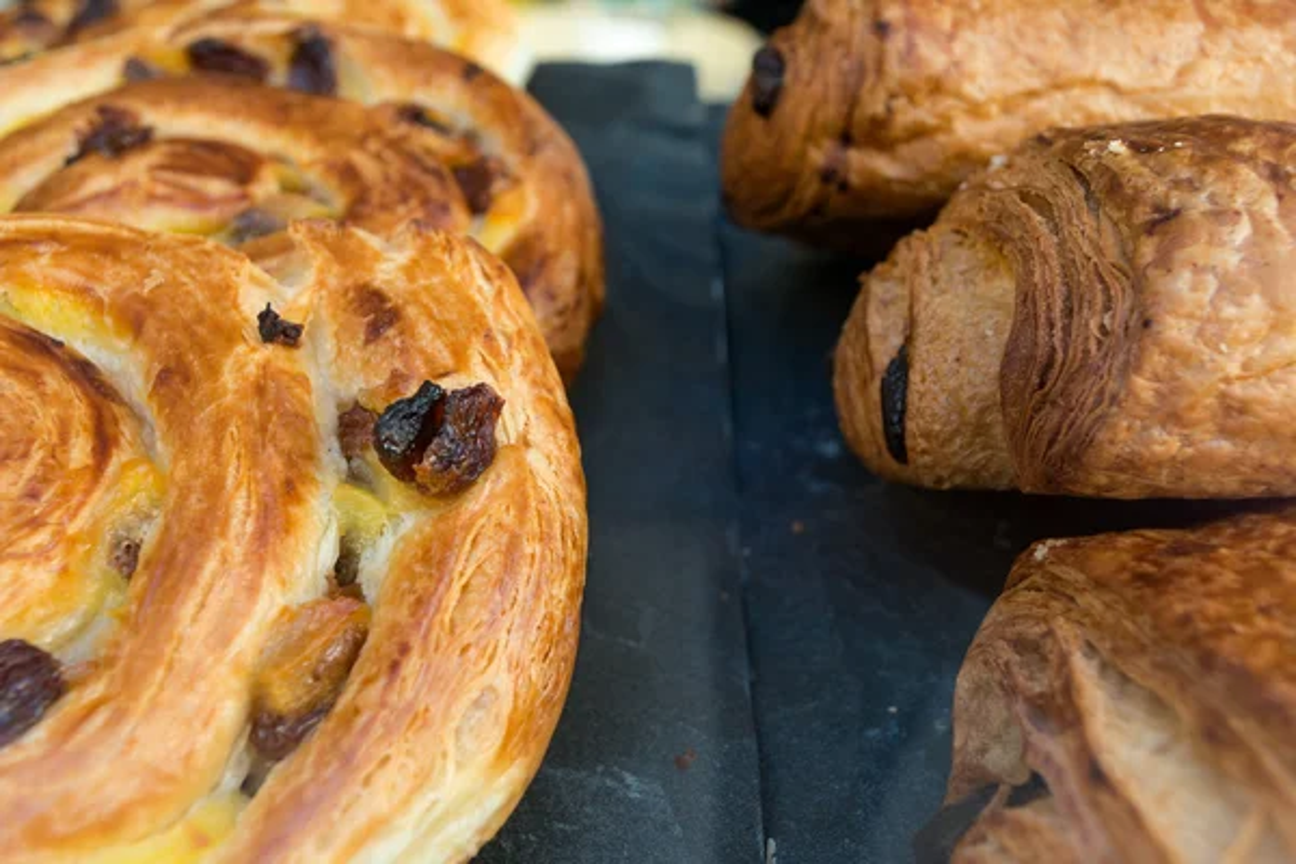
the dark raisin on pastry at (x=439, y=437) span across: 0.5 in
